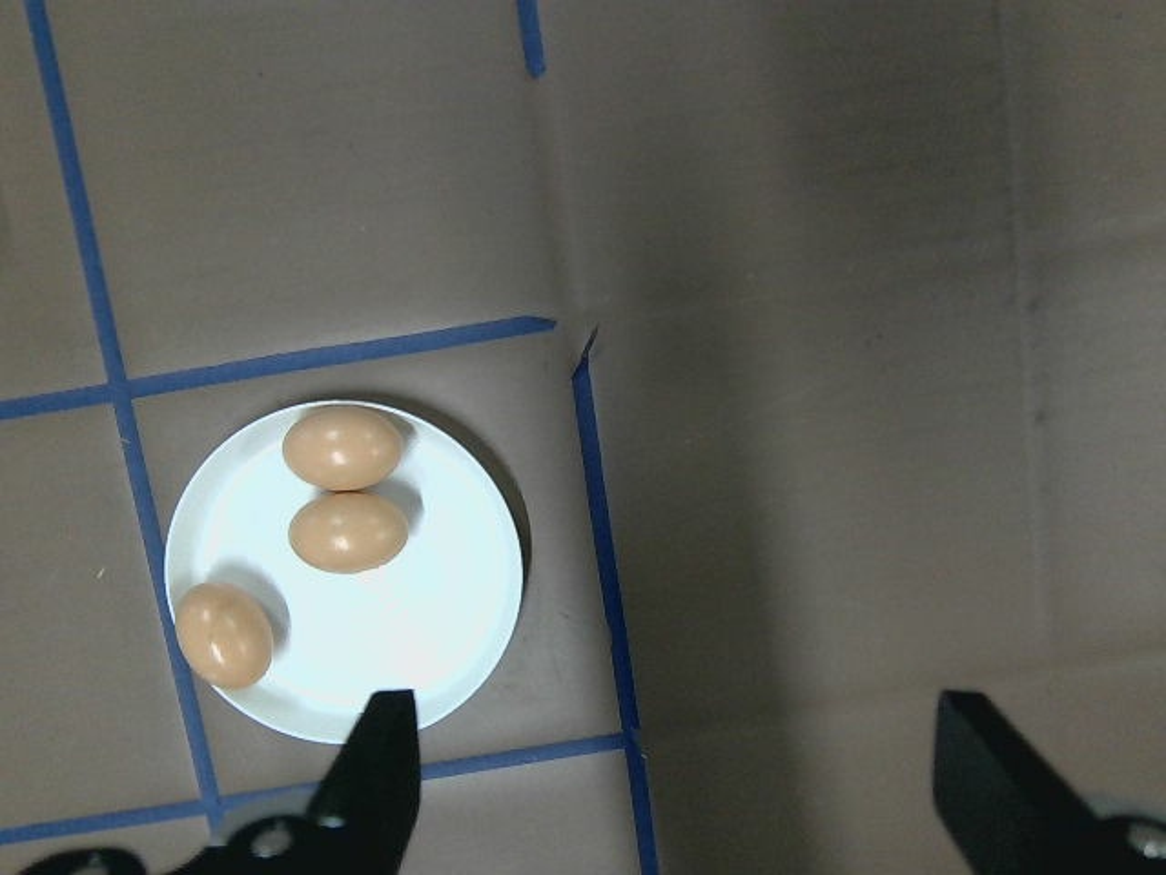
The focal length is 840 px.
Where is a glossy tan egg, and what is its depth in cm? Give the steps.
Location: (347, 533)
Edges: (290, 532), (407, 532)
Size in the image = 407 - 290 = 117 px
Actual size ~ 5.6 cm
Distance from the camera = focal length * actual size / size in the image = 840 * 5.6 / 117 = 40.2 cm
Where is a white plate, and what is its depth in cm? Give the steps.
Location: (423, 624)
Edges: (170, 603), (516, 535)
Size in the image = sqrt((516 - 170)**2 + (603 - 535)**2) = 353 px
Actual size ~ 18.3 cm
Distance from the camera = focal length * actual size / size in the image = 840 * 18.3 / 353 = 43.5 cm
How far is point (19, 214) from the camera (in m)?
0.424
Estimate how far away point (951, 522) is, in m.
0.456
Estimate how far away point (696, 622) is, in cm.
46.2
